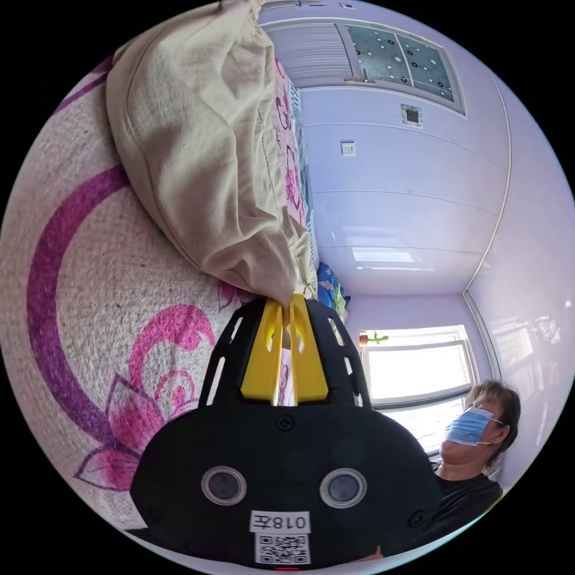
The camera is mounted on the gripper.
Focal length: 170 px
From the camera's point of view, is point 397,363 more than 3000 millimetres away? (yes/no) no
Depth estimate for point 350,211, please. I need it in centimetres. 128.3 centimetres
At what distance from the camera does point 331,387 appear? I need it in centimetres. 6.3 centimetres
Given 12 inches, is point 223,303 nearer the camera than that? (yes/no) yes
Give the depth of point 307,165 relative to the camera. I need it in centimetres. 98.7 centimetres
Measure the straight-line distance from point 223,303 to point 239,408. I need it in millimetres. 134 millimetres
